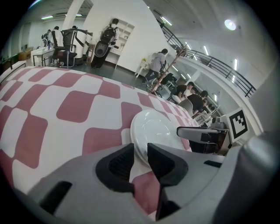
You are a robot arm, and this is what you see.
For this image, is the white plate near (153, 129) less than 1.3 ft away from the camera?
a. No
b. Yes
b
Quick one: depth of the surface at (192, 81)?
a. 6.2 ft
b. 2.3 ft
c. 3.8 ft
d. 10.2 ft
d
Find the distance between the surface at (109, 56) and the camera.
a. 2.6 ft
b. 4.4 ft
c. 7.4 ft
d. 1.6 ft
c
